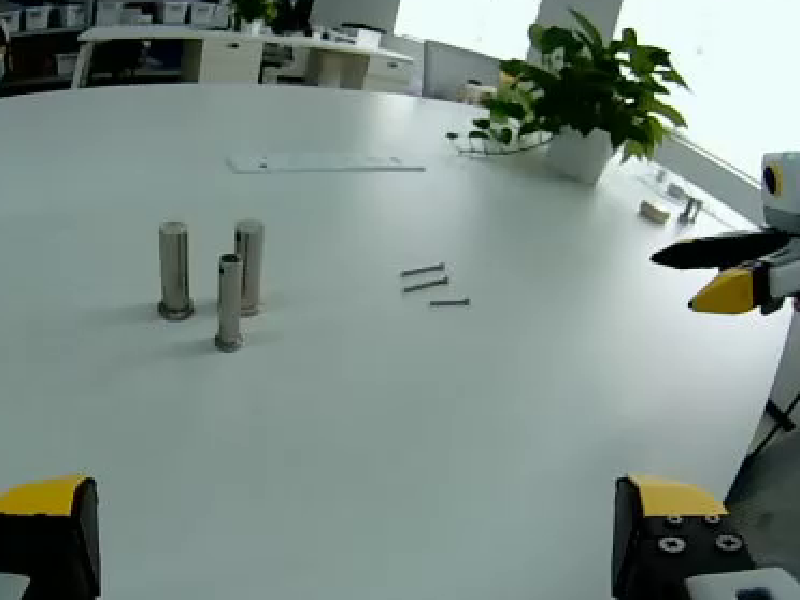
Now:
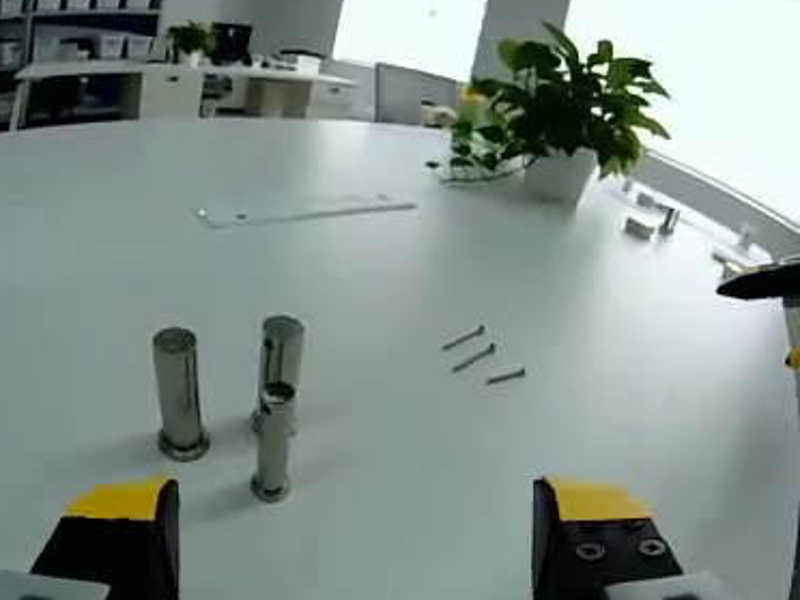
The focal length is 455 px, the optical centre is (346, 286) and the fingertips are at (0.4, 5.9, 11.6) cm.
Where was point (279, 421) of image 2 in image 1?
[230, 285]
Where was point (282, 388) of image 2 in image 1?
[233, 258]
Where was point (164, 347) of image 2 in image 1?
[163, 232]
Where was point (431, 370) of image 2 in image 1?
[385, 288]
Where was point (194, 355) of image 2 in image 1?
[186, 243]
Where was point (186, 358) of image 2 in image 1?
[177, 240]
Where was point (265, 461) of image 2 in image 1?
[223, 320]
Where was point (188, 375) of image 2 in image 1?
[181, 258]
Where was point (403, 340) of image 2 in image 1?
[371, 265]
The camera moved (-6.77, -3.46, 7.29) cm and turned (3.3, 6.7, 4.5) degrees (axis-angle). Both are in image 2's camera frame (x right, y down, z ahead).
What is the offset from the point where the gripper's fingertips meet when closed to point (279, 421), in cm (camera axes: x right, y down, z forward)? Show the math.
In image 1: (230, 285)
Lens distortion: small
Without the rotation = (230, 285) rotated by (-3.3, -6.7, -4.5) degrees = (172, 323)
Disparity in x = 172 - 279 = -107 px
Pixels from centre = 172 - 346 = -174 px
Depth = (focal length * move right - pixels from centre * move ahead) / disparity = (455 * (-6.77) - (-174) * 7.29) / (-107) = (-3080.35 - (-1268.46)) / (-107) = -1811.89 / (-107) = 16.9 cm
Right of the camera ~ -2.6 cm
Down from the camera ~ 5.3 cm
From the fingertips = (right, down, depth) - fingertips = (-2.6, 5.3, 16.9) - (0.4, 5.9, 11.6) = (-3.0, -0.6, 5.3) cm
Between the fingers? no
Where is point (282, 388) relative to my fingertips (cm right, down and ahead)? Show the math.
In image 1: (233, 258)
Lens distortion: small
Without the rotation = (233, 258) rotated by (-3.3, -6.7, -4.5) degrees = (174, 295)
Disparity in x = 174 - 282 = -108 px
Pixels from centre = 174 - 346 = -172 px
Depth = (focal length * move right - pixels from centre * move ahead) / disparity = (455 * (-6.77) - (-172) * 7.29) / (-108) = (-3080.35 - (-1253.88)) / (-108) = -1826.47 / (-108) = 16.9 cm
Right of the camera = (x - centre x) * depth / focal length = (282 - 346) * 16.9 / 455 = -2.4 cm
Down from the camera = (y - centre y) * depth / focal length = (388 - 286) * 16.9 / 455 = 3.8 cm
From the fingertips = (right, down, depth) - fingertips = (-2.4, 3.8, 16.9) - (0.4, 5.9, 11.6) = (-2.8, -2.1, 5.3) cm
Between the fingers? no
